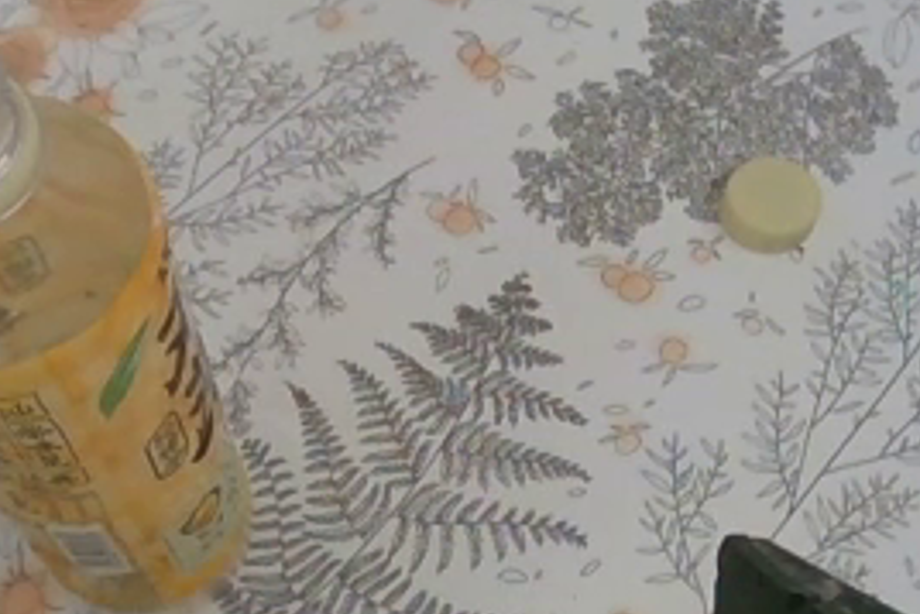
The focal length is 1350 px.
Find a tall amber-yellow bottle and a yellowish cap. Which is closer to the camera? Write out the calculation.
Tall amber-yellow bottle: pixel (60, 385), depth ≈ 24.5 cm
Yellowish cap: pixel (770, 197), depth ≈ 42.1 cm
Depths: 24.5 < 42.1
Closer: tall amber-yellow bottle
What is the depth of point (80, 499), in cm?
29.0
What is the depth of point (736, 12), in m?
0.463
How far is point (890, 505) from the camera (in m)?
0.388
